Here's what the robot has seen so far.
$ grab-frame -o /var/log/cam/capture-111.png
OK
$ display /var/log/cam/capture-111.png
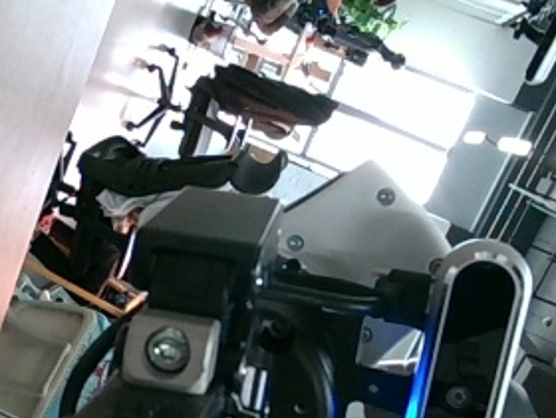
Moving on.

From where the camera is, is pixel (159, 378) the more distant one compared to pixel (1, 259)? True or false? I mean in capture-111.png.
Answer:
false
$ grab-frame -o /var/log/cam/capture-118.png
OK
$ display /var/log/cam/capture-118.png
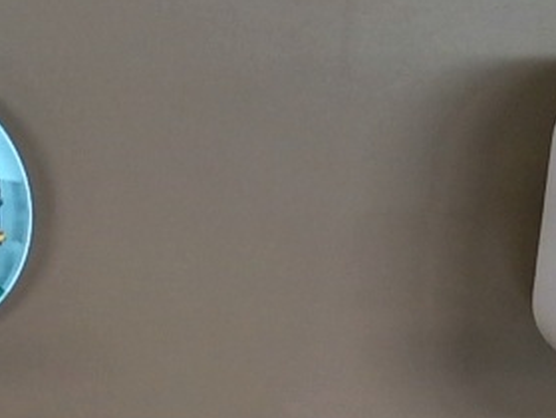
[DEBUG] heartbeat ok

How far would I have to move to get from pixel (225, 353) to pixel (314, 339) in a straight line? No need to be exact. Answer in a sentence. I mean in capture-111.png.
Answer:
The distance is about 12 centimeters.
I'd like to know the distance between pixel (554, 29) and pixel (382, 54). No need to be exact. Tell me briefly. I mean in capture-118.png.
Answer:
Around 11 centimeters, point to point.
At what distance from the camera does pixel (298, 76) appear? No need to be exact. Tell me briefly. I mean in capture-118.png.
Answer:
Depth: 52 centimeters.
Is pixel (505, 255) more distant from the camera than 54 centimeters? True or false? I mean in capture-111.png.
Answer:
false
